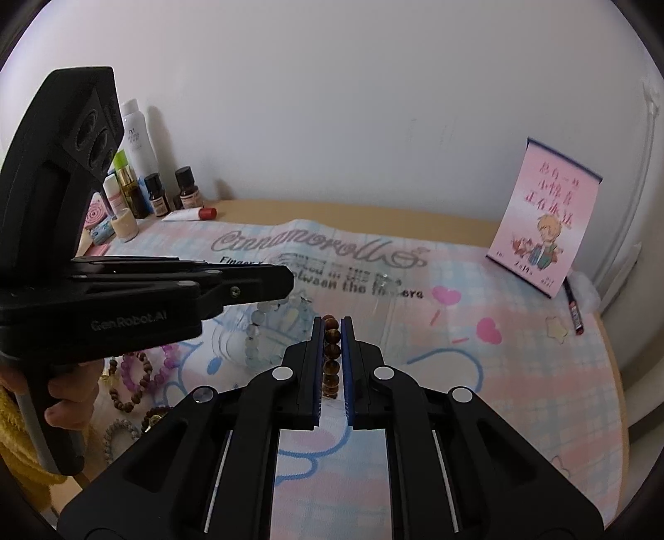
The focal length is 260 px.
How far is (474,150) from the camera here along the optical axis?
0.989 ft

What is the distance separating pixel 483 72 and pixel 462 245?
0.812ft

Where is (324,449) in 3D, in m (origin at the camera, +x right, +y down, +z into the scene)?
(-0.005, 0.132, 0.145)

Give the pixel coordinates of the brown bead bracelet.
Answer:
(331, 357)

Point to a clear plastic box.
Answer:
(374, 291)

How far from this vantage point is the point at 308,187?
15.92 inches

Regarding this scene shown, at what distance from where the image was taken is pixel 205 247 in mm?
321

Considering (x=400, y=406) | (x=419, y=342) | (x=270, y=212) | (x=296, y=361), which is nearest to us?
(x=400, y=406)

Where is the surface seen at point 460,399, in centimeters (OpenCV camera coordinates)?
(3.9, 4.1, 6.2)

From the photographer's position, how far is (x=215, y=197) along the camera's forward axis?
454 mm

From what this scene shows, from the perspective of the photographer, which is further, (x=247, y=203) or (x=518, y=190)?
(x=247, y=203)

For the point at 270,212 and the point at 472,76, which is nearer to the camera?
the point at 472,76

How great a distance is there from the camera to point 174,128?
1.187 ft

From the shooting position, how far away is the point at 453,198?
1.176 ft

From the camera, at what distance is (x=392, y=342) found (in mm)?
211

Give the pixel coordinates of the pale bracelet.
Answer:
[255,337]

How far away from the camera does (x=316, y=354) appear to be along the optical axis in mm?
92

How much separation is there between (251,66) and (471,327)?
0.438 metres

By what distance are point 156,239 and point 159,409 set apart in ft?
0.935

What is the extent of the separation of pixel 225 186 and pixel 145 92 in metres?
0.276
